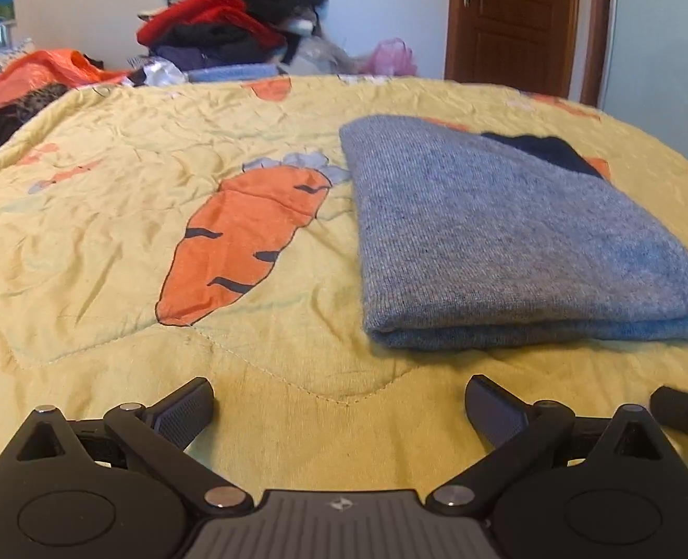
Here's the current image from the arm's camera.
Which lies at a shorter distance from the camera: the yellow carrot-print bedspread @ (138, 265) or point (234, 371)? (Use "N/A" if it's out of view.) Point (234, 371).
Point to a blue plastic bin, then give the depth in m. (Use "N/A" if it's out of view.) N/A
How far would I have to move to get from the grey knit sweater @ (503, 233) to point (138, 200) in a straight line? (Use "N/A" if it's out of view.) Approx. 0.274m.
